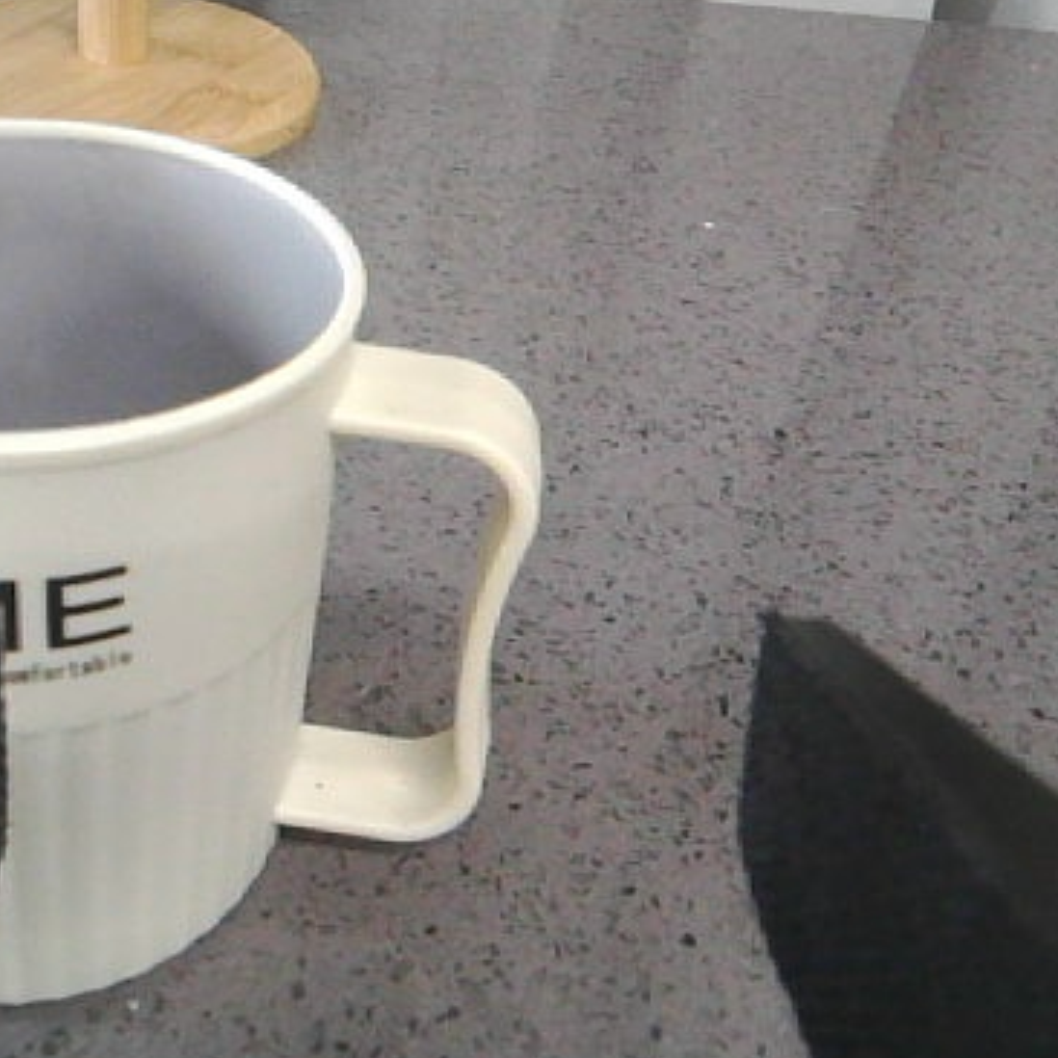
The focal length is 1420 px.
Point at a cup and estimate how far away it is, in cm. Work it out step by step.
Position in the image: (27, 371)
Edges: (28, 123), (224, 911)
Span in pixels = √((224 − 28)² + (911 − 123)²) = 812 px
Real span ≈ 11.7 cm
Depth = focal length × real span / span in pixels = 1420 × 11.7 / 812 = 20.5 cm
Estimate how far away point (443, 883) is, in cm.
21.9
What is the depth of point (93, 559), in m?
0.152
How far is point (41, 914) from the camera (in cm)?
18.3
